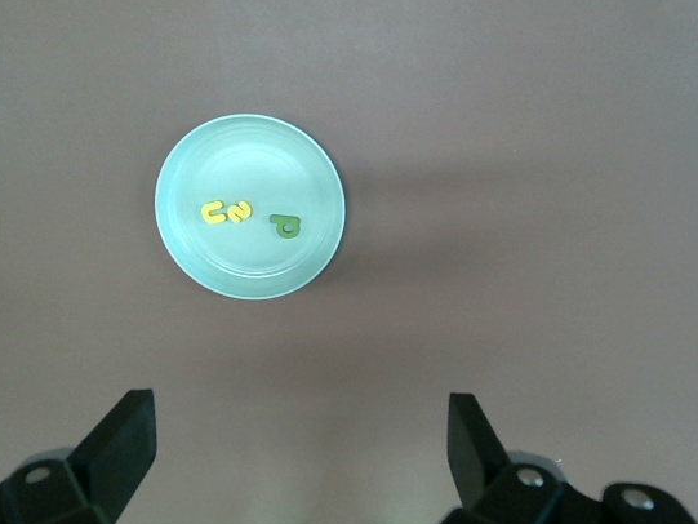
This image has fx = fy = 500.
Q1. What is the up/down distance the TCP must travel in the tool frame to align with the blue plate seen at (249, 192)?
A1. up 5 cm

Q2. Left or right: where is the blue plate seen at (249, 192) relative to the jaws?
A2. left

Q3. how far do the fingers have to go forward to get to the blue plate seen at (249, 192)
A3. 38 cm

